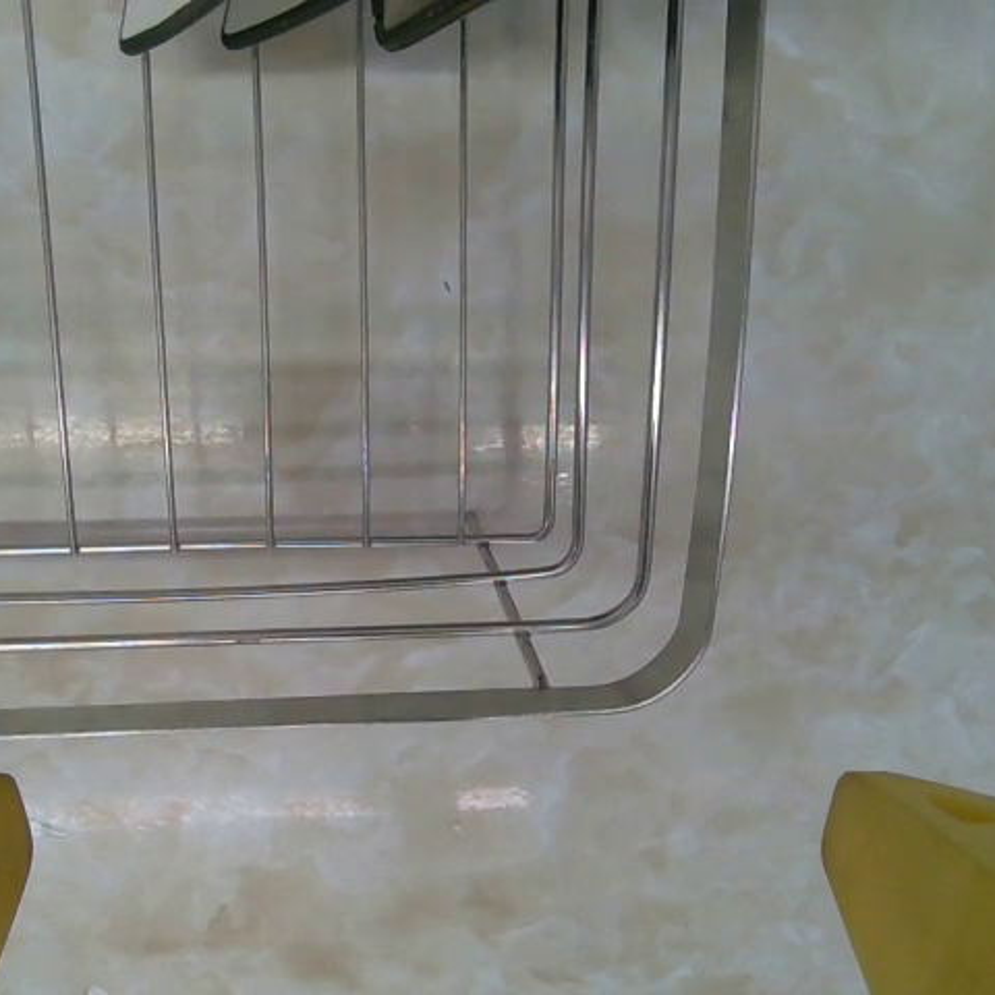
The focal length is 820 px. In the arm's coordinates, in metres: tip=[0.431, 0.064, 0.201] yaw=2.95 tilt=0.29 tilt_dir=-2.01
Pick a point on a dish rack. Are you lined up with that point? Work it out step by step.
Dish rack: at (425, 560)
Going straight down, the gripper lands at: (380, 518)
Gap right in the image ≈ 0.015 m
Gap up in the image ≈ -0.015 m
Image right, in the arm's axes = (cos(yaw), sin(yaw)) = (cos(2.95), sin(2.95)) = (-0.982, 0.190)
Image up, in the arm's axes = (-sin(yaw), cos(yaw)) = (-0.190, -0.982)
Move = gap right * image right + gap up * image up = 0.015 * (-0.982, 0.190) + (-0.015) * (-0.190, -0.982) = (-0.012, 0.018) m
New position = tip + move = (0.431, 0.064) + (-0.012, 0.018) = (0.419, 0.082) m
Distance to move = sqrt((-0.012)^2 + 0.018^2) = 0.022 m
Lined up (within 0.02 m)? 0.022 >= 0.02, so no
